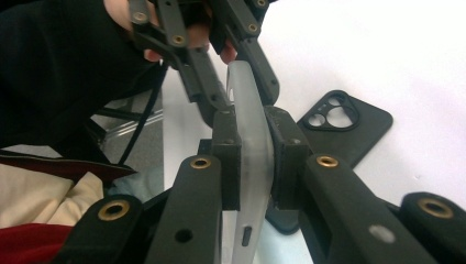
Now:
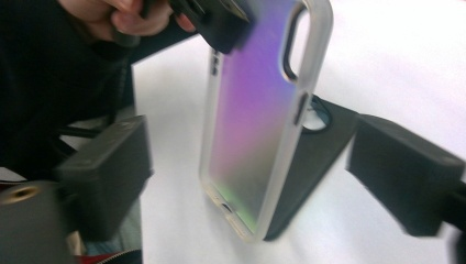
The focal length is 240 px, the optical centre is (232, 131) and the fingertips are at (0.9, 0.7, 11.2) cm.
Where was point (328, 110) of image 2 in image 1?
[356, 109]
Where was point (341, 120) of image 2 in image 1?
[369, 119]
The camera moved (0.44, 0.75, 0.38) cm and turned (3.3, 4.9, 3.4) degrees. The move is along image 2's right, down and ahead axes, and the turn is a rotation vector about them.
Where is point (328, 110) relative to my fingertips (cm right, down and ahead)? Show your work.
Match in image 1: (356, 109)
Lens distortion: small
With the camera's turn undone = (356, 109) rotated by (-3.3, -4.9, -3.4) degrees = (330, 117)
Shift in y = 117 - 110 = 7 px, too small to triangulate
Depth by eye ≈ 26.3 cm
Right of the camera = (x - centre x) × depth / focal length = (328 - 232) × 26.3 / 240 = 10.5 cm
Down from the camera = (y - centre y) × depth / focal length = (110 - 131) × 26.3 / 240 = -2.3 cm
Offset = (right, down, depth) - fingertips = (10.5, -2.3, 26.3) - (0.9, 0.7, 11.2) = (9.6, -3.0, 15.1) cm
Between the fingers? no
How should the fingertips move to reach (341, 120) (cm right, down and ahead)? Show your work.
Match in image 1: (369, 119)
Lens distortion: small
With the camera's turn undone = (369, 119) rotated by (-3.3, -4.9, -3.4) degrees = (342, 126)
Shift in y = 126 - 120 = 6 px, too small to triangulate
Depth by eye ≈ 25.0 cm
Right of the camera = (x - centre x) × depth / focal length = (341 - 232) × 25.0 / 240 = 11.4 cm
Down from the camera = (y - centre y) × depth / focal length = (120 - 131) × 25.0 / 240 = -1.1 cm
Offset = (right, down, depth) - fingertips = (11.4, -1.1, 25.0) - (0.9, 0.7, 11.2) = (10.5, -1.8, 13.8) cm
Between the fingers? no
